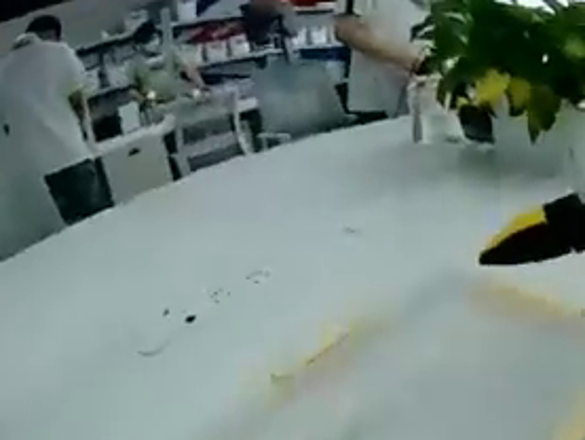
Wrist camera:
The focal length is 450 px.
Measured in 3D, the distance from the point at x=472, y=386 to the point at x=366, y=85 is 147.9 centimetres.
In camera coordinates, the point at x=425, y=161 has a depth of 76.4 centimetres.
Seen from the camera, the point at x=366, y=85 lies at a depth of 158.7 centimetres.
Judging by eye, the point at x=267, y=24 is 455.9 centimetres from the camera.
The point at x=472, y=386 and the point at x=343, y=7 differ in depth, and the closer of them is the point at x=472, y=386.
